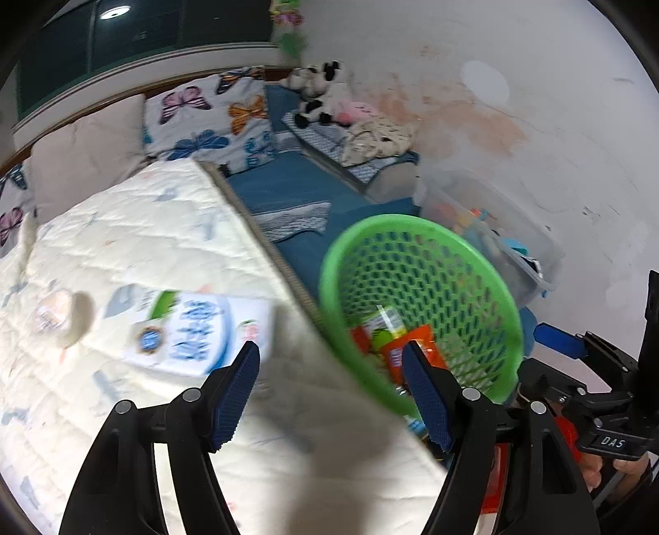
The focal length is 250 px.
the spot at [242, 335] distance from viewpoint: 15.7 centimetres.
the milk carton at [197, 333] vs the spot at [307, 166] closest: The milk carton at [197, 333].
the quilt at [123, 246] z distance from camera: 24.2 centimetres.
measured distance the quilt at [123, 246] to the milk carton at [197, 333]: 21.0 centimetres.
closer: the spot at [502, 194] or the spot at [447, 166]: The spot at [502, 194].
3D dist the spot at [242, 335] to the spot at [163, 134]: 100.0 centimetres.
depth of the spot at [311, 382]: 18.5 centimetres.
